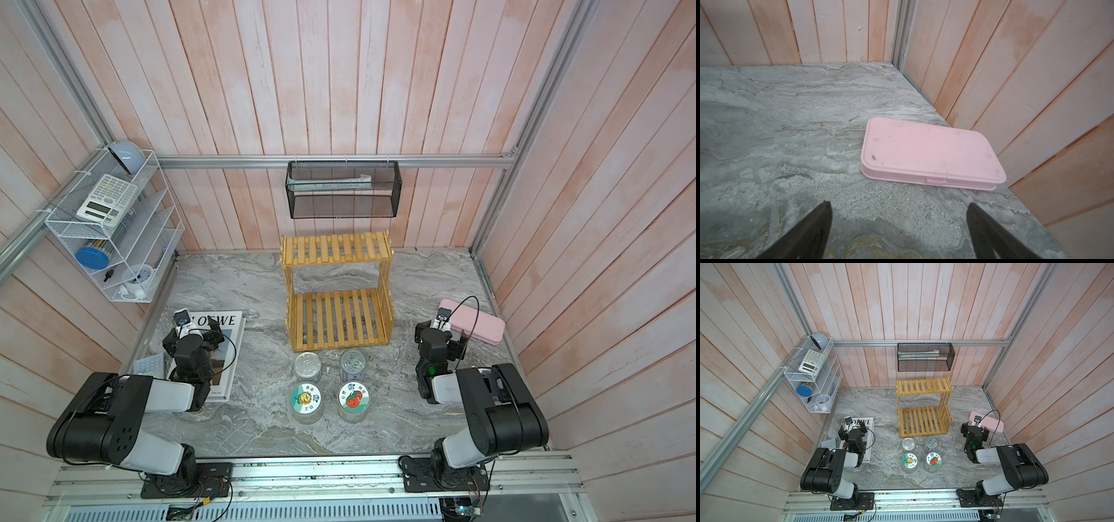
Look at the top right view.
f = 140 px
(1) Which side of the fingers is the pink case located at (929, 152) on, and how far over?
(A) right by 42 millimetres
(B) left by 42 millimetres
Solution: (A) right by 42 millimetres
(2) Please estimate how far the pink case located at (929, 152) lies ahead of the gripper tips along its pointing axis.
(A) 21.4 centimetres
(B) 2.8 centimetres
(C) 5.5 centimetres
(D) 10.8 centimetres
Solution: (D) 10.8 centimetres
